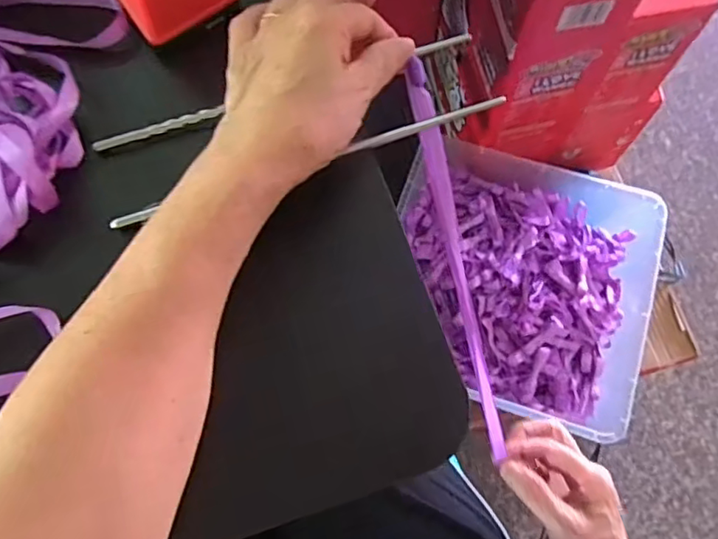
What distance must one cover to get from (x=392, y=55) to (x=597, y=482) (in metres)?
0.323

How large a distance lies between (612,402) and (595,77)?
35.8 cm

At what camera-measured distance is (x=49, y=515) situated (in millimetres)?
209

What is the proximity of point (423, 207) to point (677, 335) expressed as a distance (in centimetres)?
38.4

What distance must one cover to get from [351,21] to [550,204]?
49.9cm

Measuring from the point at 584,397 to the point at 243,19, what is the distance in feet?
1.818

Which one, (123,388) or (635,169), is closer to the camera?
(123,388)

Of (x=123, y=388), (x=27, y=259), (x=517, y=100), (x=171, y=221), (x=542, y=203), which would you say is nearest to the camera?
(x=123, y=388)

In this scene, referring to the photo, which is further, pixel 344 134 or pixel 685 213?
pixel 685 213

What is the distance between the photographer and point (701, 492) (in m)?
0.971

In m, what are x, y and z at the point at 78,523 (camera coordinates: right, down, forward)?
(-0.103, 0.093, 0.213)

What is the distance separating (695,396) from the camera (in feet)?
3.332

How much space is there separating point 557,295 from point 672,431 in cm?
50.3

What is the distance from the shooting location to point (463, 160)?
0.763 metres

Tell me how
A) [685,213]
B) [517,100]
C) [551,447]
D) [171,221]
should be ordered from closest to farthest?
1. [171,221]
2. [551,447]
3. [517,100]
4. [685,213]

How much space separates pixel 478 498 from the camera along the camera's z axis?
0.514m

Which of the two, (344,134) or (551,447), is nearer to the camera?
(344,134)

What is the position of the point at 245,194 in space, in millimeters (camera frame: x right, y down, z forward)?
(-50, -33, 256)

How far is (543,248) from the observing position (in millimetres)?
696

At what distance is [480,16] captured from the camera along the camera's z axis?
2.024ft

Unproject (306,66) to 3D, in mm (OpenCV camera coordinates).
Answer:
(-25, -95, 272)

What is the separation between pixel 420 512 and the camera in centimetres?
48.9

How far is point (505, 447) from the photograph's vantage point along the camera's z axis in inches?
16.44
